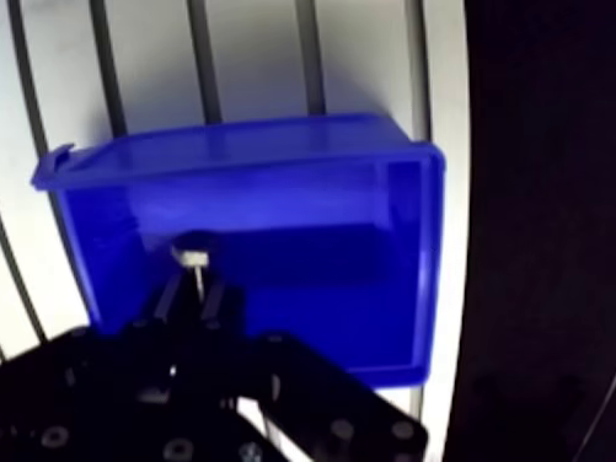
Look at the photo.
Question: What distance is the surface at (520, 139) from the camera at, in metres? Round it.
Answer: Approx. 1.10 metres.

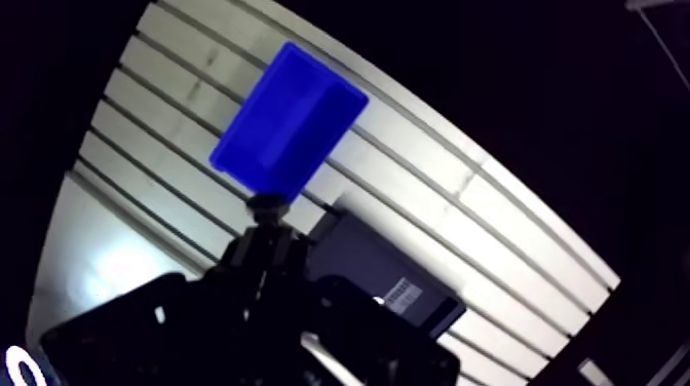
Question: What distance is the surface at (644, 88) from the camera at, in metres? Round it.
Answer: Approx. 1.26 metres.

